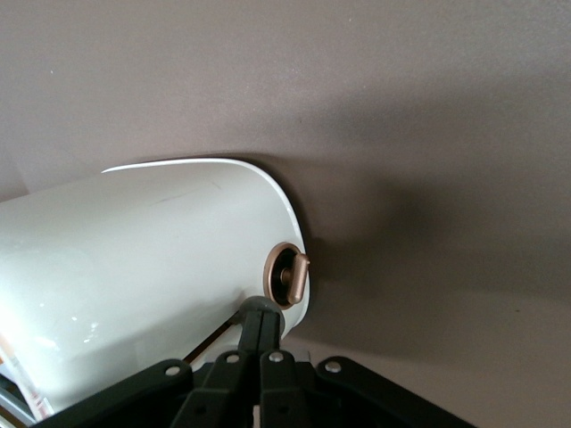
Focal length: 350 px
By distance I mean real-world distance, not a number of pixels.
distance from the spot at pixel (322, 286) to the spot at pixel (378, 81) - 14.0 cm.
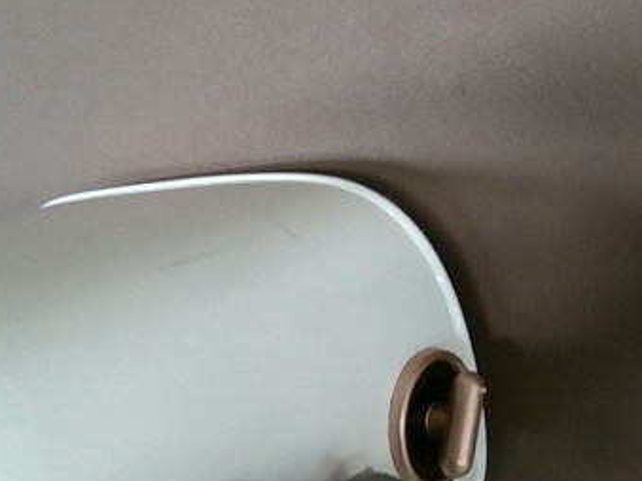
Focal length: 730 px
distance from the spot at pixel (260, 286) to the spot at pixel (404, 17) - 9.2 cm.
